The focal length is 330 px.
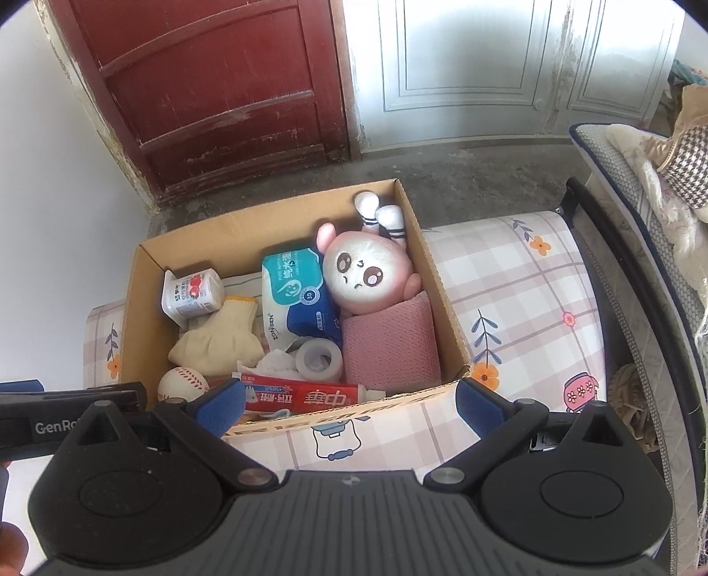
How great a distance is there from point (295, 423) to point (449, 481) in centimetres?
22.7

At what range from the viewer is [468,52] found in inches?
32.83

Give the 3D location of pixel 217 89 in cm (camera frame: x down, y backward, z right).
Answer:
(-67.8, -82.5, -42.4)

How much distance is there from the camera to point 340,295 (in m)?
0.335

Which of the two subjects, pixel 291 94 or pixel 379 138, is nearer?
pixel 291 94

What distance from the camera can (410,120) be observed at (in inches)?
42.25

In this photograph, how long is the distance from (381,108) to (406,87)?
0.394 ft

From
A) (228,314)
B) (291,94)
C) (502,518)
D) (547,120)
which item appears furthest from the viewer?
(547,120)

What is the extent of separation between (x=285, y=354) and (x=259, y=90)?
36.83 inches

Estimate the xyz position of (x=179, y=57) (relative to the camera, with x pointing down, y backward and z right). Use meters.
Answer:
(-0.741, -0.689, -0.518)

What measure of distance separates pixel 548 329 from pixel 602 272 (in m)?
0.369

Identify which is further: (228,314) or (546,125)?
(546,125)

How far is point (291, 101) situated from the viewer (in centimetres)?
92.5

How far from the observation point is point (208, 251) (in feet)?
1.218

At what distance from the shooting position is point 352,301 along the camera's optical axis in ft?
1.091

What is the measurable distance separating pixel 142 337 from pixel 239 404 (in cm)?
26.2

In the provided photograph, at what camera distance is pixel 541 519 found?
1.65 inches

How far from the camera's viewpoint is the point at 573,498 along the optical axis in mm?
44

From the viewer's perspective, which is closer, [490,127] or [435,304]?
[435,304]

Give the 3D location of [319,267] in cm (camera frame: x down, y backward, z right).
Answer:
(-3.9, -35.7, -3.5)

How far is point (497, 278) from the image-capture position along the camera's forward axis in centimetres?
39.9

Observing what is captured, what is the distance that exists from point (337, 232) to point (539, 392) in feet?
0.991

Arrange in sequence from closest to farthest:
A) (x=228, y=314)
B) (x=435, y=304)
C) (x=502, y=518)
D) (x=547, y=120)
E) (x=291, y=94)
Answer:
1. (x=502, y=518)
2. (x=435, y=304)
3. (x=228, y=314)
4. (x=291, y=94)
5. (x=547, y=120)
